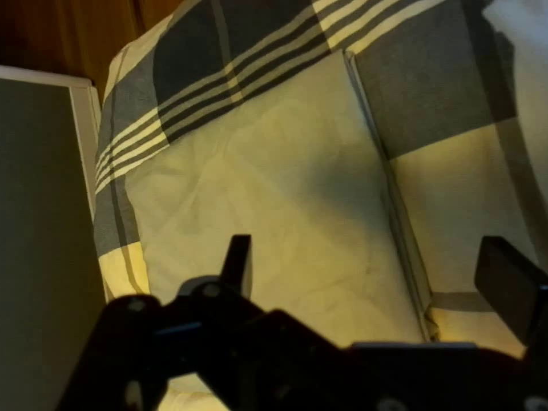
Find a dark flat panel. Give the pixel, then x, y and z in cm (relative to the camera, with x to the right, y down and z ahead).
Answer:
(0,228), at (-82.7, 7.0, 128.9)

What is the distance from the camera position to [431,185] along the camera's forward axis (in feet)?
0.67

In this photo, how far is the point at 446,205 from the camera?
202 mm

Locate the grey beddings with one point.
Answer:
(279, 212)

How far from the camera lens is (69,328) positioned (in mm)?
1414

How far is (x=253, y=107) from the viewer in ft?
0.87

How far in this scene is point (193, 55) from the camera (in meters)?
0.31

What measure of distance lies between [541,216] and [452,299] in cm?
6.3

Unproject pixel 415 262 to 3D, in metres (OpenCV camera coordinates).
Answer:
(0.073, 0.029, 0.215)

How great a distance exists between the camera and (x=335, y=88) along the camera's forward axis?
0.22 metres

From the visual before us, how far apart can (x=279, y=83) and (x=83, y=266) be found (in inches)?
55.65

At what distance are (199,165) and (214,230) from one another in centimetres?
4.8

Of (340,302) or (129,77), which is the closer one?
(340,302)

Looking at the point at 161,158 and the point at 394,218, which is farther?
the point at 161,158

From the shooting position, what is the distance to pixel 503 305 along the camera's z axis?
0.456ft

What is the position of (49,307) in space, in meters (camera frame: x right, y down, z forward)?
(-0.725, 0.332, 1.373)

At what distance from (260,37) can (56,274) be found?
1375 mm

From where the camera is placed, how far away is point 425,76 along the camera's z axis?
196mm

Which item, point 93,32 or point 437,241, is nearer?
point 437,241
